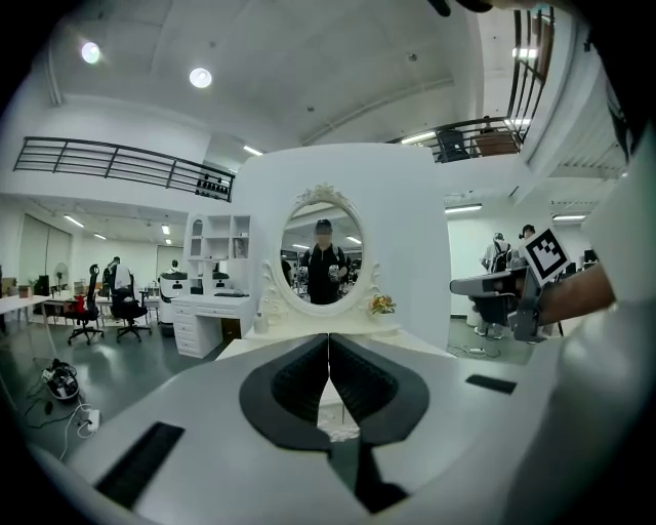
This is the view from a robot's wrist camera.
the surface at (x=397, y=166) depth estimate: 1.04 meters.
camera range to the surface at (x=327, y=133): 4.35 meters.
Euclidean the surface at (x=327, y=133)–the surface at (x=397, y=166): 4.85 meters.
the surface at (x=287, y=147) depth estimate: 4.49 meters.
